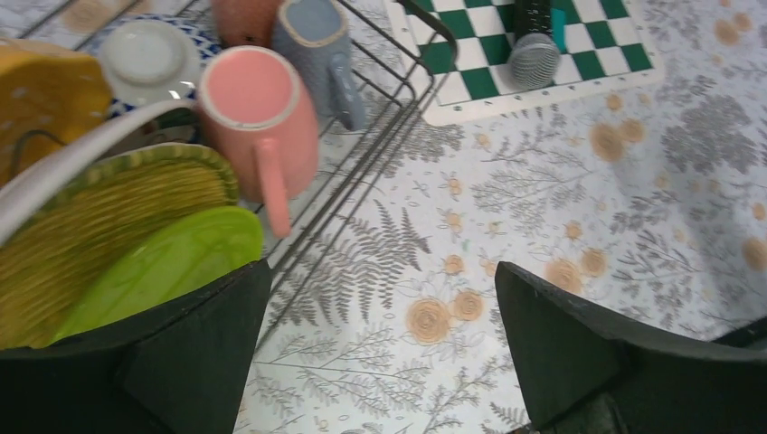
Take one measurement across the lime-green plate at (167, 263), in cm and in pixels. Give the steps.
True size ~ 11.0 cm
Edge pixels: (71, 312), (259, 220)
Size in the image = sqrt((259 - 71)**2 + (312 - 220)**2) = 209 px
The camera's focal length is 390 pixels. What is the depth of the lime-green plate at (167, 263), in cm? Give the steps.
Distance from the camera = focal length * true size / size in the image = 390 * 11.0 / 209 = 20.5 cm
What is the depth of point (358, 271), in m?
0.34
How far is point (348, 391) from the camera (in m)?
0.32
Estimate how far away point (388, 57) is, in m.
0.40
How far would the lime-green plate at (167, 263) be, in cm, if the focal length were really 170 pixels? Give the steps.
Distance from the camera = focal length * true size / size in the image = 170 * 11.0 / 209 = 8.9 cm
